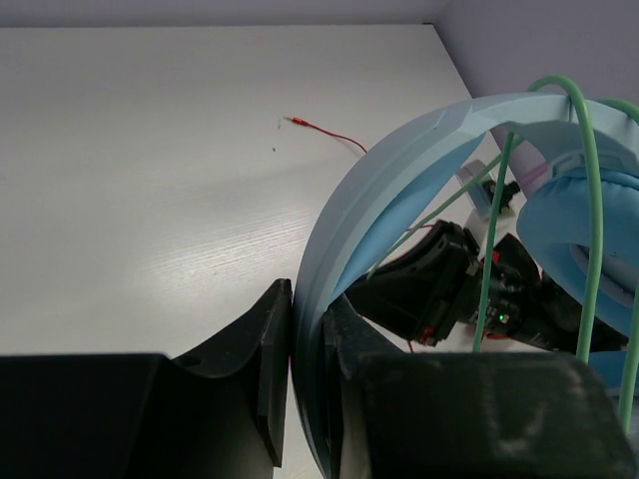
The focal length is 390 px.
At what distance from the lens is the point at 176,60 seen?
1.843 ft

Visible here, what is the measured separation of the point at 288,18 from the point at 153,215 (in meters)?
0.428

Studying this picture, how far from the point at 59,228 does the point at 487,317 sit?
453 millimetres

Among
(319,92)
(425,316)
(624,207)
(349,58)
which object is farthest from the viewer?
(349,58)

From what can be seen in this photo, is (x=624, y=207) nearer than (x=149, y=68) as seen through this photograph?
Yes

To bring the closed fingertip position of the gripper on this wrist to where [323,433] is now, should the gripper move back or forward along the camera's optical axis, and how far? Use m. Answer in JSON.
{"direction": "back", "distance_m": 0.029}

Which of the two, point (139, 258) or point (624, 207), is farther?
point (139, 258)

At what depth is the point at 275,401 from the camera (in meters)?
0.094

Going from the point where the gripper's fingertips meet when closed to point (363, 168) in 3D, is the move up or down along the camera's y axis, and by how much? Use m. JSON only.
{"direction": "up", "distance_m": 0.040}

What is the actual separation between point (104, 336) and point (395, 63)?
677 mm

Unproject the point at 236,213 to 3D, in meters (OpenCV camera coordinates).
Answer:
(-0.115, -0.043, 0.520)

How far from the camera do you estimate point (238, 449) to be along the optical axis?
6.3 cm

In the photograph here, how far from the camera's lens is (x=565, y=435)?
1.18 inches

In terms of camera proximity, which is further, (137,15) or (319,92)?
(319,92)

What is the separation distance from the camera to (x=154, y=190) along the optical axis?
0.487 meters

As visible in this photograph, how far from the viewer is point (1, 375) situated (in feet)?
0.108

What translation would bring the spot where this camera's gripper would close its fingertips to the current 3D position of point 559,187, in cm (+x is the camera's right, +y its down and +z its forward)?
(10.2, -4.0, 0.8)

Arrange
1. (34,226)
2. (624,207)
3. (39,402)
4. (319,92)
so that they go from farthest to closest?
(319,92) > (34,226) > (624,207) > (39,402)

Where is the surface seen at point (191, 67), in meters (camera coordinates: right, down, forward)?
(-0.192, -0.260, 0.568)

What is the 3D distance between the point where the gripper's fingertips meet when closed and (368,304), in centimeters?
21.8

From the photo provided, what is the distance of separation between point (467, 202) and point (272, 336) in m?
0.672

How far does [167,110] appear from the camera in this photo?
53.0cm

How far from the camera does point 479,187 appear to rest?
31.1 centimetres

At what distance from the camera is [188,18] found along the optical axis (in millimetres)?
583

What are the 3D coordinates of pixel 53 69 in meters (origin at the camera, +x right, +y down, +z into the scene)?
(-0.339, -0.221, 0.486)

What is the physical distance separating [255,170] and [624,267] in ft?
1.531

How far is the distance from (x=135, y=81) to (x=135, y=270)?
267 mm
